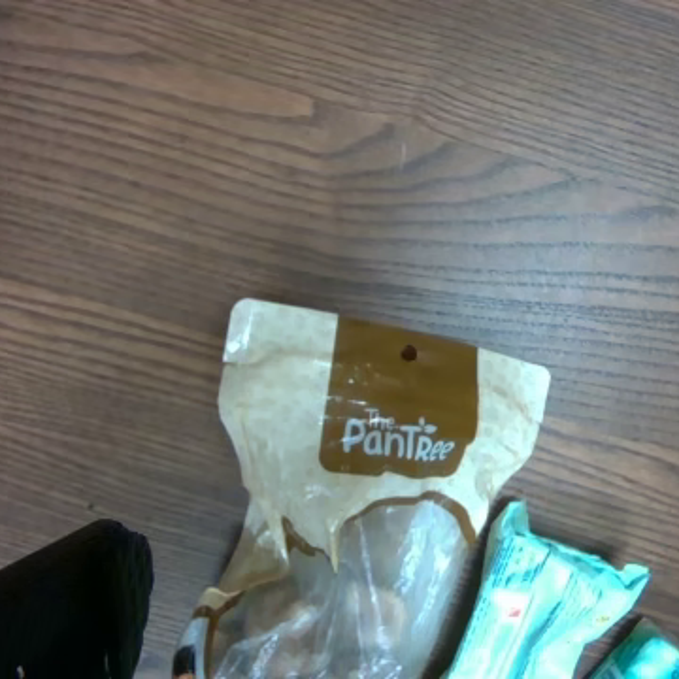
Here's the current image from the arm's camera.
[request] how far is the brown snack bag at pixel 381,417 away from the gripper tips
1. 158 mm
2. 70 mm
3. 105 mm
[reply] 1.
[request] How much reach is still needed along the approach axis to get level with the snack pouch at pixel 553,596?
1. 128 mm
2. 70 mm
[reply] 1.
[request] As seen by the hand camera, should the hand move up or down to line up on the snack pouch at pixel 553,596?
1. up
2. down
[reply] 2.
[request] Which way is the snack pouch at pixel 553,596 from the fingertips, left or right, and how far?
1. left: 56 mm
2. right: 56 mm
[reply] 2.
